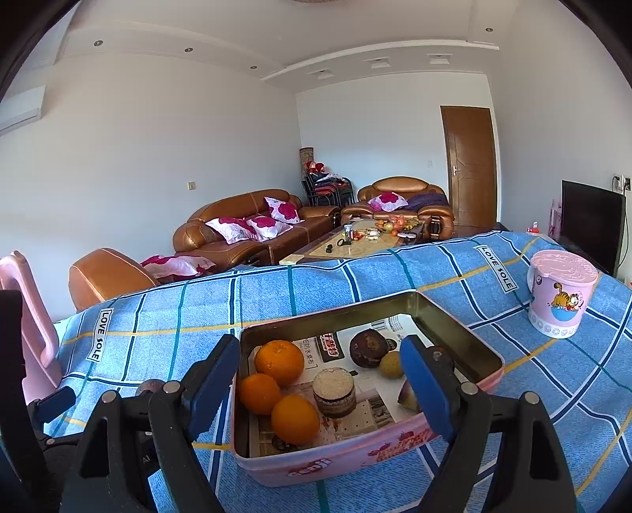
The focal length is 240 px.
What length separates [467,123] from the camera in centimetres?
291.5

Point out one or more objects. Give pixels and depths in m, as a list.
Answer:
- long tin (356, 460): 0.117 m

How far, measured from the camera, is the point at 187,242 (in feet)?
6.799

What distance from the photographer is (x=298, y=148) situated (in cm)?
406.2

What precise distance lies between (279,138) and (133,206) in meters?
2.699

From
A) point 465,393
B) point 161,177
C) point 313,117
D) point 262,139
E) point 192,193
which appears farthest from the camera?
point 313,117

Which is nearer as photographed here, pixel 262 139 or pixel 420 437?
pixel 420 437

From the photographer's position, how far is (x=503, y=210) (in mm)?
3117

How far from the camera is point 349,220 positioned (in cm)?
319.9

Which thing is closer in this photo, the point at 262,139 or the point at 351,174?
the point at 262,139

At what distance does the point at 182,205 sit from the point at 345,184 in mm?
2654

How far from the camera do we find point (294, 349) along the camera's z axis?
0.703ft

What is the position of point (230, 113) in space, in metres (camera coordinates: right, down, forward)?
(-1.196, -2.131, 2.608)

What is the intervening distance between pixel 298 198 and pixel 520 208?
3.590 metres

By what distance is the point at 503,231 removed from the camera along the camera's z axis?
371 mm

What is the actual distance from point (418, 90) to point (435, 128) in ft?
2.454

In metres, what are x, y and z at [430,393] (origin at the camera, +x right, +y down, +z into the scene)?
(0.043, 0.047, 0.077)

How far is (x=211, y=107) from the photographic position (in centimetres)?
232.2
